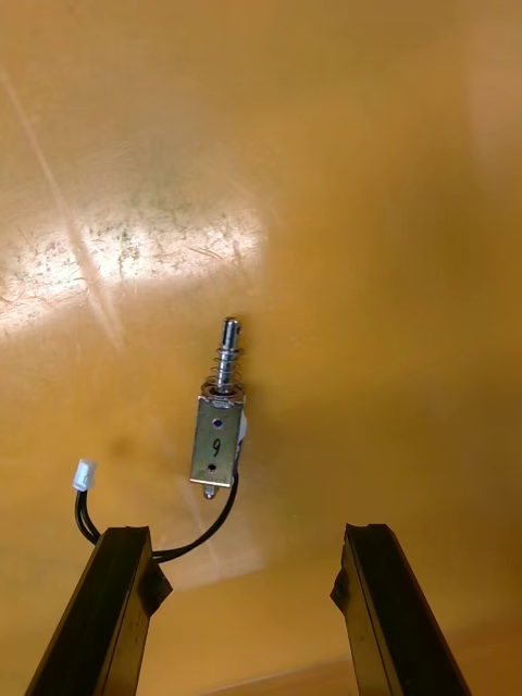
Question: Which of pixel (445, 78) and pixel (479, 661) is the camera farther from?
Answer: Pixel (479, 661).

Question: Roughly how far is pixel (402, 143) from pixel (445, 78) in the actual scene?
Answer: 0.020m.

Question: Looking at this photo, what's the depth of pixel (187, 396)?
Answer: 0.141m.

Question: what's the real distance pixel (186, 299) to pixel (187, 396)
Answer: 0.032m.

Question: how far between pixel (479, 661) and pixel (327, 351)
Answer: 0.129m.

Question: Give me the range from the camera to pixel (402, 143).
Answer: 0.122m.

